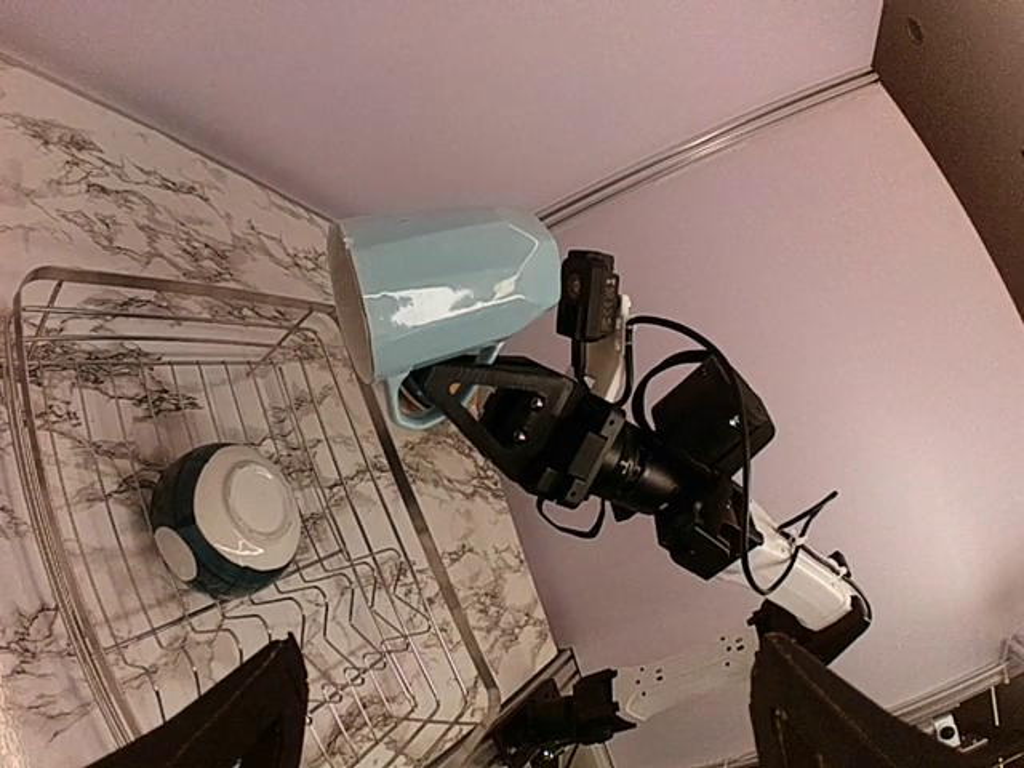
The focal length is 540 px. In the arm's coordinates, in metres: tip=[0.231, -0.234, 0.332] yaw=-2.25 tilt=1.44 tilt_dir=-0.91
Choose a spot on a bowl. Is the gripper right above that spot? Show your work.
Bowl: at (226, 520)
Going straight down, the gripper lands at: (49, 700)
Offset right in the picture ≈ 0.037 m
Offset up in the picture ≈ 0.145 m
Picture right, in the arm's axes = (cos(yaw), sin(yaw)) = (cos(-2.25), sin(-2.25)) = (-0.628, -0.778)
Picture up, in the arm's axes = (-sin(yaw), cos(yaw)) = (0.778, -0.628)
Move = offset right × picture right + offset up × picture up = 0.037 × (-0.628, -0.778) + 0.145 × (0.778, -0.628) = (0.090, -0.120) m
New position = tip + move = (0.231, -0.234) + (0.090, -0.120) = (0.321, -0.354) m
Distance to move = √(0.090² + (-0.120)²) = 0.150 m
Lined up (within 0.02 m)? 0.150 ≥ 0.02, so no
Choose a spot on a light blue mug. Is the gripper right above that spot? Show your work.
Light blue mug: at (436, 287)
Going straight down, the gripper lands at: (49, 700)
Offset right in the picture ≈ -0.006 m (measured parallel to the ground, though from here the point appears right of the landing spot)
Offset up in the picture ≈ 0.180 m
Picture right, in the arm's axes = (cos(yaw), sin(yaw)) = (cos(-2.25), sin(-2.25)) = (-0.628, -0.778)
Picture up, in the arm's axes = (-sin(yaw), cos(yaw)) = (0.778, -0.628)
Move = offset right × picture right + offset up × picture up = -0.006 × (-0.628, -0.778) + 0.180 × (0.778, -0.628) = (0.144, -0.108) m
New position = tip + move = (0.231, -0.234) + (0.144, -0.108) = (0.375, -0.342) m
Distance to move = √(0.144² + (-0.108)²) = 0.180 m
Lined up (within 0.02 m)? 0.180 ≥ 0.02, so no
